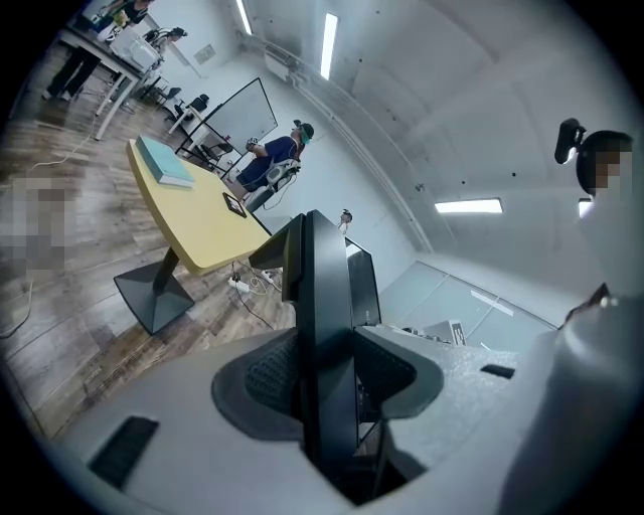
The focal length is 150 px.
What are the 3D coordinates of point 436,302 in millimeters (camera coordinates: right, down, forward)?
(2087, 879, 2375)

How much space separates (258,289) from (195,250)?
1.468 meters

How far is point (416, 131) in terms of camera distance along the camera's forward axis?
2260 mm

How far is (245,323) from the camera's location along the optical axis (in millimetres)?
1151

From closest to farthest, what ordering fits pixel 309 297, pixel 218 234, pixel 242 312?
1. pixel 309 297
2. pixel 218 234
3. pixel 242 312

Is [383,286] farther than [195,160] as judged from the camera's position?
Yes

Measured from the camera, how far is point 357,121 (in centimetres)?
284.7

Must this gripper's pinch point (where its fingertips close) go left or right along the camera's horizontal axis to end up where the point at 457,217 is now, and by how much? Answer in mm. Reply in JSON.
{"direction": "right", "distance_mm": 2828}

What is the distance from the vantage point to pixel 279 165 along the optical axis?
140.8 cm

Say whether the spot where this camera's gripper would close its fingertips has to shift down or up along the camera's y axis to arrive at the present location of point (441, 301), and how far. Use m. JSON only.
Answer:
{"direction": "down", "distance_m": 0.796}

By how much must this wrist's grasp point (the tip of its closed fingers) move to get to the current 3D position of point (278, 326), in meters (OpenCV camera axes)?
(-0.488, 0.704, 1.375)

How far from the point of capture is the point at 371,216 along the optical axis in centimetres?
360.1

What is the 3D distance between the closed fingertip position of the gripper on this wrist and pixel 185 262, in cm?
38.0

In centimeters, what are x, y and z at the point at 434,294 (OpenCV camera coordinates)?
(215.6, 76.8, 253.5)

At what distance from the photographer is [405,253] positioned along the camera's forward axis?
3.765 meters

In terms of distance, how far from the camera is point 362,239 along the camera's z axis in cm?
365.6

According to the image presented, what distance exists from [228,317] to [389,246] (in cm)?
370.1

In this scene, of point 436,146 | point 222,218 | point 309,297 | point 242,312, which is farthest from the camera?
point 436,146

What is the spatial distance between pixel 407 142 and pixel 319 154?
6.599ft

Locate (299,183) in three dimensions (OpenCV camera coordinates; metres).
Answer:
(-0.560, -1.653, 3.289)

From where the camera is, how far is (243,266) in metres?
1.687

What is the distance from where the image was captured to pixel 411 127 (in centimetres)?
228.3

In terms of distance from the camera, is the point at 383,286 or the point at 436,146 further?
the point at 383,286

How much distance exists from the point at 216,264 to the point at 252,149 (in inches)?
61.63

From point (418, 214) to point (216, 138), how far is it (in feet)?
16.818

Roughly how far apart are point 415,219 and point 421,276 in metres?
1.304
